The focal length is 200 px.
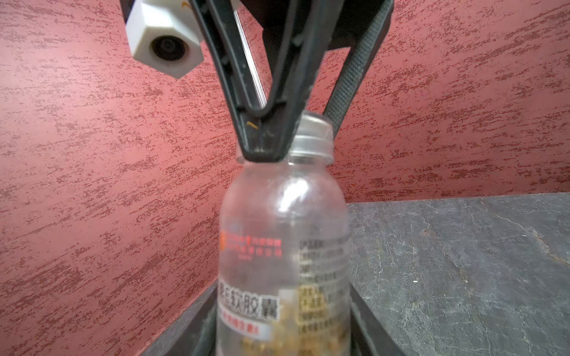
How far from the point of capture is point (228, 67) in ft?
0.215

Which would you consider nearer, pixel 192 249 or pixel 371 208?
pixel 192 249

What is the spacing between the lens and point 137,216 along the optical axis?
0.429 metres

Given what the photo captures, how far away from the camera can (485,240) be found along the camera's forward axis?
34.9 cm

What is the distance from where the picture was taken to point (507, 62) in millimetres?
410

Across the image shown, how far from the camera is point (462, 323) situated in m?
0.251

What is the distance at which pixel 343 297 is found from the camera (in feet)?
0.218

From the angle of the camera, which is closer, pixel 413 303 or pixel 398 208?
pixel 413 303

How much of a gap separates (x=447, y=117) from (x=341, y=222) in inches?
23.21

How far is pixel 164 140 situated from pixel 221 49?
503 mm

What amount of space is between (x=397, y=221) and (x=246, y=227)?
515mm

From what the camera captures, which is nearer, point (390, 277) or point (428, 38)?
point (390, 277)

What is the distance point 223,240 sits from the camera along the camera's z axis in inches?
2.70

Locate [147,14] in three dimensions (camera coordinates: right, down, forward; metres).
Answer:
(-0.069, -0.077, 0.102)

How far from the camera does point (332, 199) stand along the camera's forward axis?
6.9cm

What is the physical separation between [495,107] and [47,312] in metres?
0.925

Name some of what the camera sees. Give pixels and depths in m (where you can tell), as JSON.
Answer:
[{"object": "clear bottle", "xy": [283, 246]}, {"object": "yellow capsules", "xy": [308, 336], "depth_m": 0.056}]

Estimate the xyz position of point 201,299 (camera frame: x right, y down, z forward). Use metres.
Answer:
(-0.191, 0.270, 0.472)
